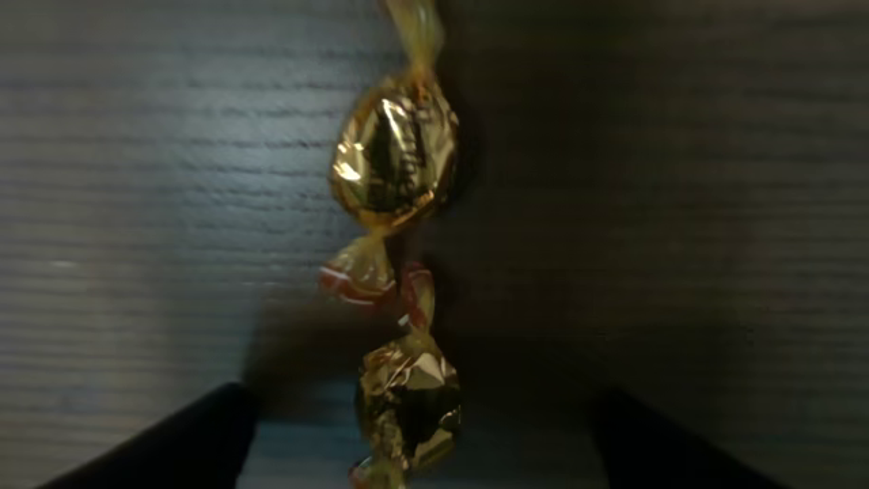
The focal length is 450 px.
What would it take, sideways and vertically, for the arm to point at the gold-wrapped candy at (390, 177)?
Left 0.7 cm and up 5.0 cm
